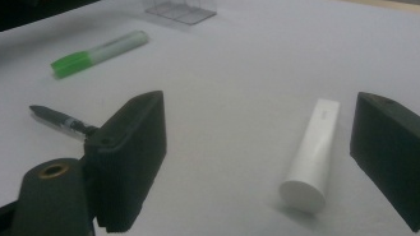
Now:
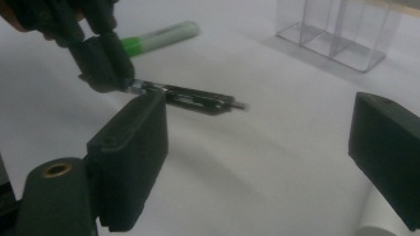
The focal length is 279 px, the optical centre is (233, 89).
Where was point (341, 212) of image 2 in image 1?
[276, 178]
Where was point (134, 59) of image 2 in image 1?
[84, 72]
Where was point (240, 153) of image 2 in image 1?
[184, 141]
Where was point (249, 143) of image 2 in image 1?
[193, 131]
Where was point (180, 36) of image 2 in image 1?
[130, 45]
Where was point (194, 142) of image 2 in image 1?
hidden
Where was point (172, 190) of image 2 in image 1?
hidden
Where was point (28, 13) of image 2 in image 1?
moved
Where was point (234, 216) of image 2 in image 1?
[176, 196]
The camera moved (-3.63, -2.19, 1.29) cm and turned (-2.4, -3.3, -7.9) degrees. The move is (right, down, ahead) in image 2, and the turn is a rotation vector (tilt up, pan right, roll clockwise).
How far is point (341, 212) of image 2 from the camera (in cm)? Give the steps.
In image 1: (276, 178)
Lens distortion: small
Without the rotation = (276, 178) rotated by (2.4, 3.3, 7.9) degrees = (280, 172)
Parallax in x = 280 − 341 = -61 px
Pixels from centre = 280 − 233 = 47 px
Depth = (focal length × move right − pixels from centre × move ahead) / parallax = (279 × (-3.63) − 47 × 1.29) / (-61) = (-1012.77 − 60.63) / (-61) = -1073.4 / (-61) = 17.6 cm
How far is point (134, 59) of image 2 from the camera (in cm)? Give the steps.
In image 1: (84, 72)
Lens distortion: small
Without the rotation = (84, 72) rotated by (2.4, 3.3, 7.9) degrees = (108, 42)
Parallax in x = 108 − 134 = -26 px
Pixels from centre = 108 − 233 = -125 px
Depth = (focal length × move right − pixels from centre × move ahead) / parallax = (279 × (-3.63) − (-125) × 1.29) / (-26) = (-1012.77 − (-161.25)) / (-26) = -851.52 / (-26) = 32.8 cm
